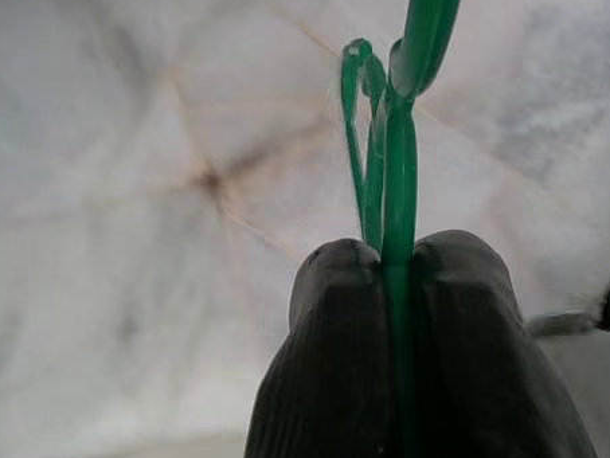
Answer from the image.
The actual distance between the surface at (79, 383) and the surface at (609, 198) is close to 67.8 cm.
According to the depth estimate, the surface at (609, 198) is 59.6 cm from the camera.
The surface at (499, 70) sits 61.0 cm from the camera.
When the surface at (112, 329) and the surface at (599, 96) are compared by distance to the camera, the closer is the surface at (599, 96).
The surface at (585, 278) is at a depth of 60.3 cm.
